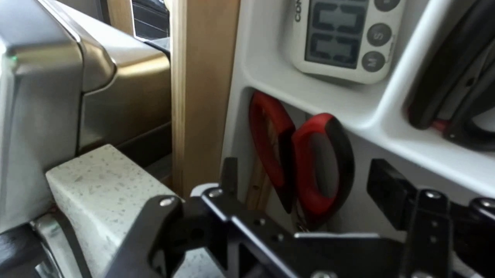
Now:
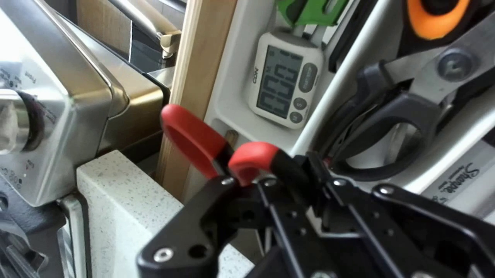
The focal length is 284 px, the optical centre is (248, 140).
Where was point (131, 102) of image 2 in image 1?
[120, 72]
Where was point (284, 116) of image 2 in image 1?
[353, 65]
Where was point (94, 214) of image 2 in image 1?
[82, 240]
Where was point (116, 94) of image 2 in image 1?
[90, 54]
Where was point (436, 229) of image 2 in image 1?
on the gripper
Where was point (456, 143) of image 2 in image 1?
out of view
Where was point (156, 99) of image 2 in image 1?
[159, 68]
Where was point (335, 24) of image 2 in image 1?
out of view
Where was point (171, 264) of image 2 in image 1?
on the gripper
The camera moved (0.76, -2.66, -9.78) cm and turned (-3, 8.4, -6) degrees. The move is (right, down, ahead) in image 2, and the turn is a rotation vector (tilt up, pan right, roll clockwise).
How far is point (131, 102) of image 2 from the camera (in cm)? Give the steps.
Same point in image 1: (120, 72)
Lens distortion: small
With the camera's turn undone = (120, 72) rotated by (3, -8.4, 6) degrees = (73, 33)
Disparity in y = 33 - 102 = -69 px
Pixels from centre = 33 - 140 = -107 px
Depth = (focal length * move down - pixels from centre * move ahead) / disparity = (284 * (-2.66) - (-107) * (-9.78)) / (-69) = (-755.44 - 1046.46) / (-69) = -1801.9 / (-69) = 26.1 cm
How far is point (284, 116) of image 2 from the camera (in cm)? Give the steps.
Same point in image 1: (353, 65)
Lens distortion: small
With the camera's turn undone = (353, 65) rotated by (3, -8.4, 6) degrees = (317, 62)
Disparity in y = 62 - 116 = -54 px
Pixels from centre = 62 - 140 = -78 px
Depth = (focal length * move down - pixels from centre * move ahead) / disparity = (284 * (-2.66) - (-78) * (-9.78)) / (-54) = (-755.44 - 762.84) / (-54) = -1518.28 / (-54) = 28.1 cm
